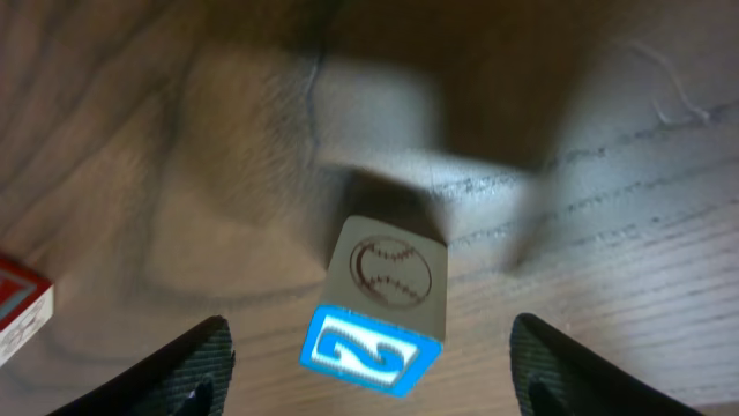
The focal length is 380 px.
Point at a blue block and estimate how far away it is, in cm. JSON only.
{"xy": [360, 350], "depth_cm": 8.7}
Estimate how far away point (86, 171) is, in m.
0.114
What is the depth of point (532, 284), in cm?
10.7
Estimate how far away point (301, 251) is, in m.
0.117
